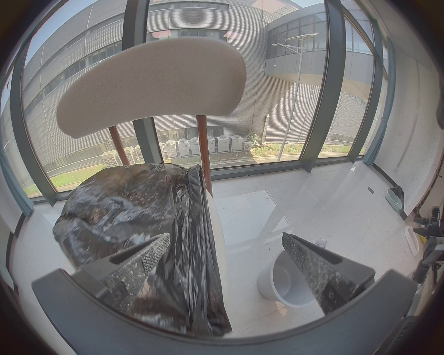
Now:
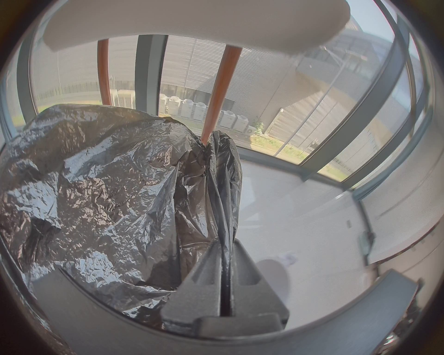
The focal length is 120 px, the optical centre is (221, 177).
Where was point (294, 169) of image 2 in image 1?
[296, 165]
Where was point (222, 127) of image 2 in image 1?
[221, 153]
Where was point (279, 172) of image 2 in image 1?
[283, 173]
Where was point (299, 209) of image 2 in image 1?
[314, 198]
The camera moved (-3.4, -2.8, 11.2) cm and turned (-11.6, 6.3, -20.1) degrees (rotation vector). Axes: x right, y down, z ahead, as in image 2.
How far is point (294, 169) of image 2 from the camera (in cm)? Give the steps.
Same point in image 1: (296, 165)
Lens distortion: too large to triangulate
Estimated depth ≈ 111.8 cm
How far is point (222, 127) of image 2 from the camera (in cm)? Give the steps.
Same point in image 1: (221, 153)
Lens distortion: small
With the camera's turn undone = (221, 153) rotated by (11.6, -6.3, 20.1) degrees = (221, 126)
Shift in x = 221 − 222 = -1 px, too small to triangulate
Estimated depth ≈ 79.8 cm
